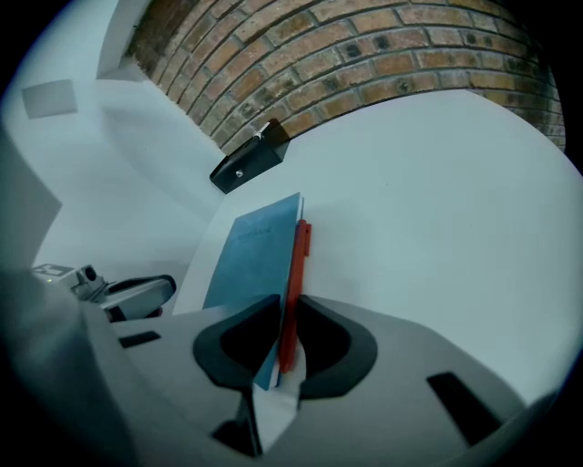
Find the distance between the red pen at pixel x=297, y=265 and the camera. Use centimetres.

Depth: 12.8 centimetres.

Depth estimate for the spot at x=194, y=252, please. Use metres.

I'd estimate 0.334 metres.

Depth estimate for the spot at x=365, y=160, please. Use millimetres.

Approximately 164 millimetres.

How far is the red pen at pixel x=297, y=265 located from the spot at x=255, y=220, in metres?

About 0.107 metres, straight-line.

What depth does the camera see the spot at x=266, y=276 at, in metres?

It's about 0.140 metres away.

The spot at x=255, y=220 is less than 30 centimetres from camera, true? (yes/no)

Yes

